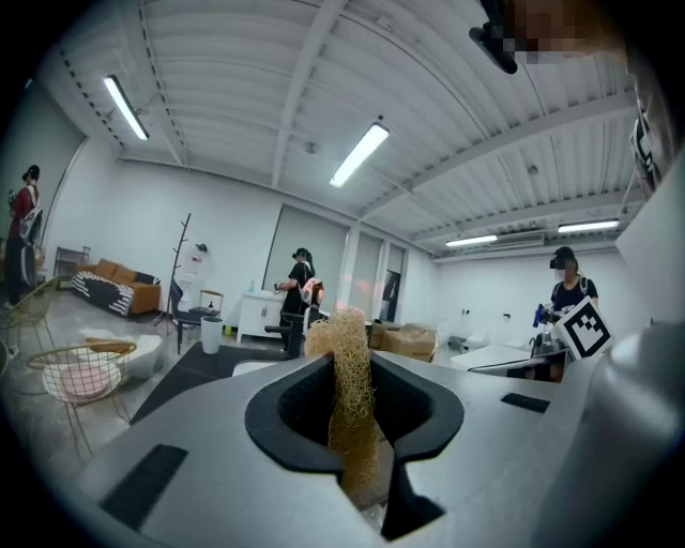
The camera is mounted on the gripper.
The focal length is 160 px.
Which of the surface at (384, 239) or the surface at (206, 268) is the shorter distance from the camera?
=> The surface at (206, 268) is closer.
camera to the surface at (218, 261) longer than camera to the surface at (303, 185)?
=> No
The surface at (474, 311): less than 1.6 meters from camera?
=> No
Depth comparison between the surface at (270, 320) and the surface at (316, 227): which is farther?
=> The surface at (316, 227) is farther.
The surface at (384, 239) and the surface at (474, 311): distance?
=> About 3.1 meters apart.
